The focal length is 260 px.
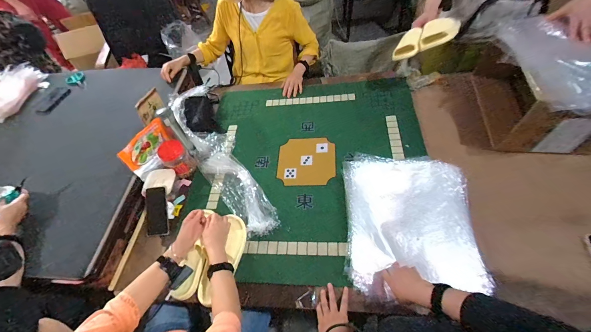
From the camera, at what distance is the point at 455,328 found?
0.468 m

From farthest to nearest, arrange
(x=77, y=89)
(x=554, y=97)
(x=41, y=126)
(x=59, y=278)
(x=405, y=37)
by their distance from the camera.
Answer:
1. (x=77, y=89)
2. (x=41, y=126)
3. (x=405, y=37)
4. (x=59, y=278)
5. (x=554, y=97)

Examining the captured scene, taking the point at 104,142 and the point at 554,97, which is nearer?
the point at 554,97

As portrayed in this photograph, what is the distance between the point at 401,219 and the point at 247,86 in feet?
3.035

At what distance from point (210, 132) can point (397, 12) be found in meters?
1.582

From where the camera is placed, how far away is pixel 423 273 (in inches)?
26.94

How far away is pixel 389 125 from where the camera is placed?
0.964m

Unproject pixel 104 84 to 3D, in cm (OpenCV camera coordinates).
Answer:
(-87.6, -37.6, 120.4)

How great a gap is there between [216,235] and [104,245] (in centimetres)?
35.3

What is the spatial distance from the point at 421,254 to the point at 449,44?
0.907m

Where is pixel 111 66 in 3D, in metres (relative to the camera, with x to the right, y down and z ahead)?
(-1.070, -0.579, 1.525)

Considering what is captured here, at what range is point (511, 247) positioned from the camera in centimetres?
130.2

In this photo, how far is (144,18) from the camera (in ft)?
5.001

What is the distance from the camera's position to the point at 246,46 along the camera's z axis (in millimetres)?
1174

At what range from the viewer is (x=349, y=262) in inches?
27.71

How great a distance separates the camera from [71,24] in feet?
6.742

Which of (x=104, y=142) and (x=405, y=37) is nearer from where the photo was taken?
(x=405, y=37)

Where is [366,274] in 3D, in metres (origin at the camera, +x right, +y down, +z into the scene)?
(0.187, 0.287, 0.692)

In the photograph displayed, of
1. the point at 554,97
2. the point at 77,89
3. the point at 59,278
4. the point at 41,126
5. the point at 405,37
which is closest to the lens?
the point at 554,97

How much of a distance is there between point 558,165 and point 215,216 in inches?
43.17

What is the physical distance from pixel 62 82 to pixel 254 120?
2.961ft

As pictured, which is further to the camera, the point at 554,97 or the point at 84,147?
the point at 84,147

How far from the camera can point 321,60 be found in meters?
1.314
